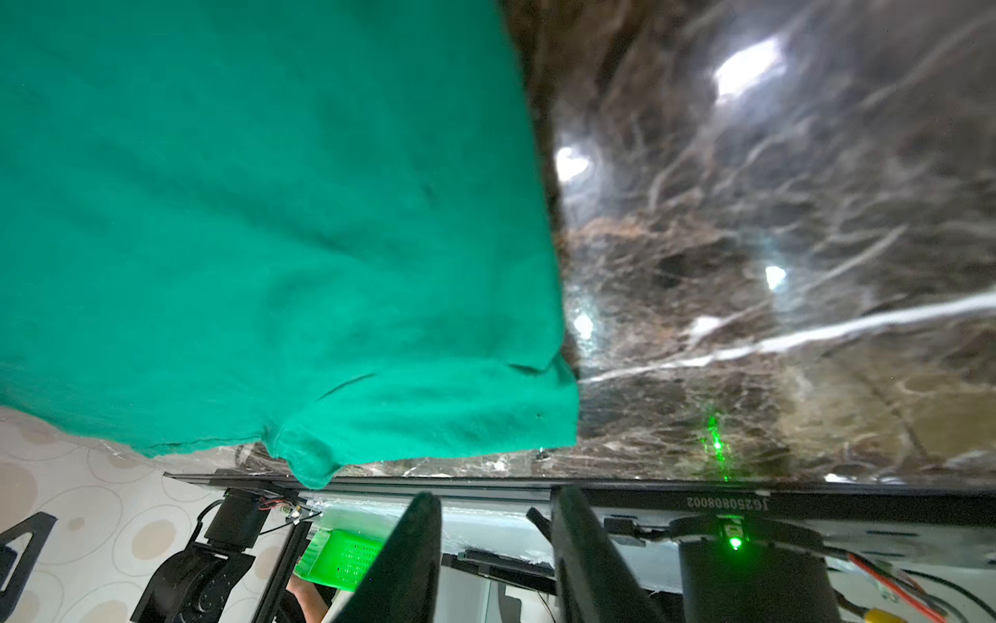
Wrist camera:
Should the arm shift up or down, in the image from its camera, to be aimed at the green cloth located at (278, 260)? up
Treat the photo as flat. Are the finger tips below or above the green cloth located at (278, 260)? below
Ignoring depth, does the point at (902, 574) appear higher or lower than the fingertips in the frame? lower
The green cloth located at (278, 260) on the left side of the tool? yes
